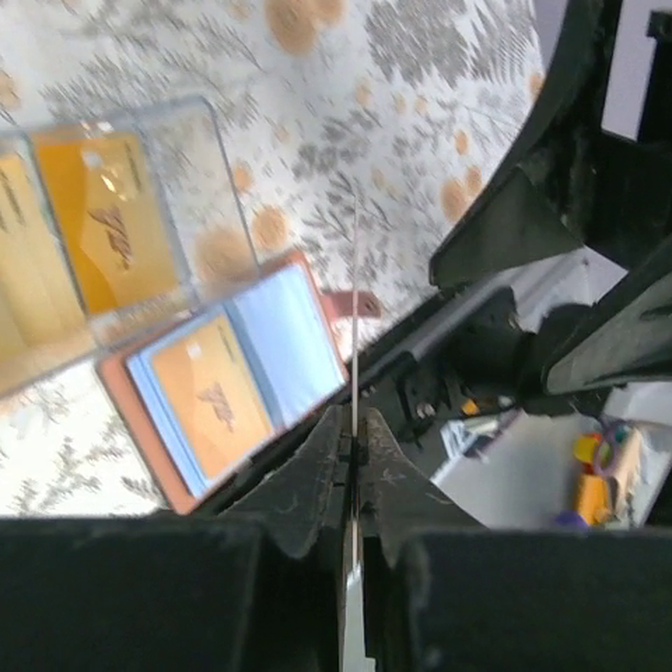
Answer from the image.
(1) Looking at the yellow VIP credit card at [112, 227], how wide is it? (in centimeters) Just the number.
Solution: 5.3
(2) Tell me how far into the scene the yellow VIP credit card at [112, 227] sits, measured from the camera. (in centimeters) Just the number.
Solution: 31.6
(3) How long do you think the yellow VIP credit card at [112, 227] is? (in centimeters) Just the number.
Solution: 8.6
